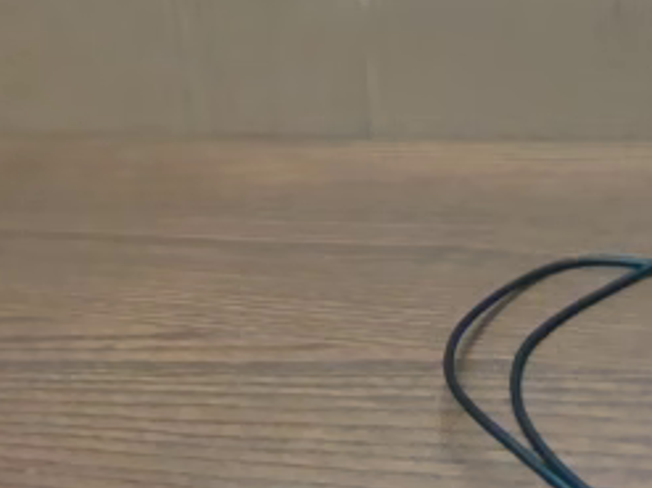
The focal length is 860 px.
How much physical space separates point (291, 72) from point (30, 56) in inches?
9.24

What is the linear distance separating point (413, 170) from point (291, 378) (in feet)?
0.761

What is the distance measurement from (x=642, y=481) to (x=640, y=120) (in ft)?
1.079

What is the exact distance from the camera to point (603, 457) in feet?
1.161

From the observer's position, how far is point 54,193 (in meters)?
0.632

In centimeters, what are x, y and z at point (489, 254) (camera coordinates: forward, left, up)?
(49.4, -9.3, -0.5)

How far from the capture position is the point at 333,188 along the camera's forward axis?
23.28 inches

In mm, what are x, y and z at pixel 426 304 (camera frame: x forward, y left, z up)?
(459, -53, -31)

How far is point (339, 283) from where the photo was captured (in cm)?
48.6

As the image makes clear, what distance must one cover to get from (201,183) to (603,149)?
287 mm

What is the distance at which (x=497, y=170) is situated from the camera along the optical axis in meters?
0.589

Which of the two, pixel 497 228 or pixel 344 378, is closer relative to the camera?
pixel 344 378

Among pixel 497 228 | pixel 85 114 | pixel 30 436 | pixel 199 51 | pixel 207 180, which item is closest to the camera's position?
pixel 30 436

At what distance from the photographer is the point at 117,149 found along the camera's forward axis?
69.9cm

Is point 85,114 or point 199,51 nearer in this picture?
point 199,51

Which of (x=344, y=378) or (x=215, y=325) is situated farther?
(x=215, y=325)

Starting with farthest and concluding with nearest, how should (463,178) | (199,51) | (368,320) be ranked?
(199,51)
(463,178)
(368,320)

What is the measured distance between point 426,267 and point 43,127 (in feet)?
1.360

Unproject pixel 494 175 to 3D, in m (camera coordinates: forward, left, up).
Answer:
(0.582, -0.114, 0.047)

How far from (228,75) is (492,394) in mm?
375

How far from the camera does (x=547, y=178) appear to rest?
0.569 meters

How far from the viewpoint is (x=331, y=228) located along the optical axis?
54.2 cm

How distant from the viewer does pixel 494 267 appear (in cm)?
48.2
